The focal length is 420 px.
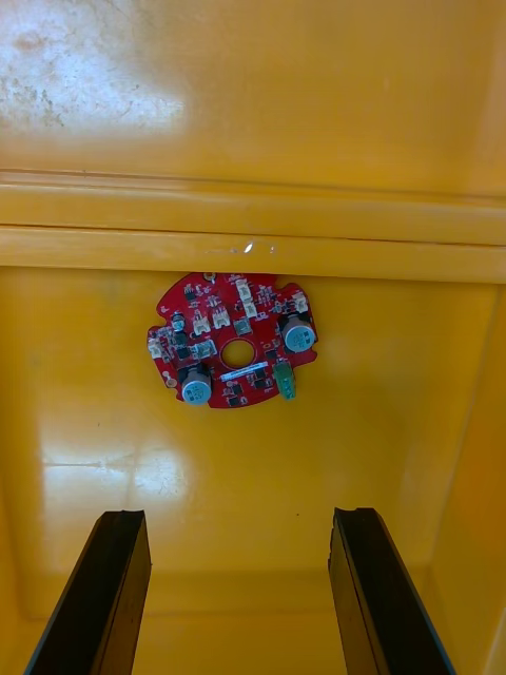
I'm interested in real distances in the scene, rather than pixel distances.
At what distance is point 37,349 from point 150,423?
78 millimetres

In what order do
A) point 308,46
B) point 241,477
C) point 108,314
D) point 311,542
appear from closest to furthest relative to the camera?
1. point 308,46
2. point 108,314
3. point 241,477
4. point 311,542

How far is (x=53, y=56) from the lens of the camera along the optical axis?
191mm

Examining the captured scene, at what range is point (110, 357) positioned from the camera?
23.8 cm

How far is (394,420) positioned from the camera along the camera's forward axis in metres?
0.265

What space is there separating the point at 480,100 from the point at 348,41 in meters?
0.075

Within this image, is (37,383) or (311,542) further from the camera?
(311,542)

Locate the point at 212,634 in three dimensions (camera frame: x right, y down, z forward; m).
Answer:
(-0.023, 0.226, 0.302)

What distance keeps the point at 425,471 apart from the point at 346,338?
0.385ft

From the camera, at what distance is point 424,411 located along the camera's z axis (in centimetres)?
26.5

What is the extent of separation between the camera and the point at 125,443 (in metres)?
0.257

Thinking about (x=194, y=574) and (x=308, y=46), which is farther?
(x=194, y=574)

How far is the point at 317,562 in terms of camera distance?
11.80 inches

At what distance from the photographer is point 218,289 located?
0.217m

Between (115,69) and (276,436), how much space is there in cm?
21.9

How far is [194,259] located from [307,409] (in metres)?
0.138

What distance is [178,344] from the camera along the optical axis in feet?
0.745

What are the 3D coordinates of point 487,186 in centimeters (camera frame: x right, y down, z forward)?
(13.3, -7.7, 22.3)

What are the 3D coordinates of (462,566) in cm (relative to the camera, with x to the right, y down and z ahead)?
(14.7, 16.1, 27.5)

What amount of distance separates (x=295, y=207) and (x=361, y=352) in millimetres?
121

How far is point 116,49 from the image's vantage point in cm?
19.2

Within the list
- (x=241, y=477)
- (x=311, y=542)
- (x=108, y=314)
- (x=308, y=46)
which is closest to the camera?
(x=308, y=46)
